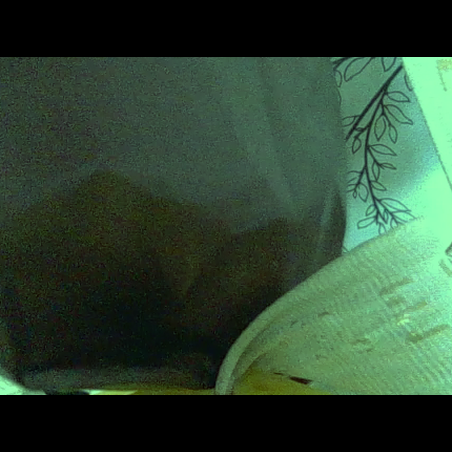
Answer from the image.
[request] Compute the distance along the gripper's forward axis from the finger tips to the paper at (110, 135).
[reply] 1.1 centimetres
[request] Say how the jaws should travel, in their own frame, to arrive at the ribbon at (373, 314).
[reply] Right: 2.8 centimetres, up: 2.4 centimetres and back: 0.6 centimetres
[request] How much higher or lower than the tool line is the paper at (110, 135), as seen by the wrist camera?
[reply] Up: 5.5 centimetres
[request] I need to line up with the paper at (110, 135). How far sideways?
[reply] Left: 2.2 centimetres
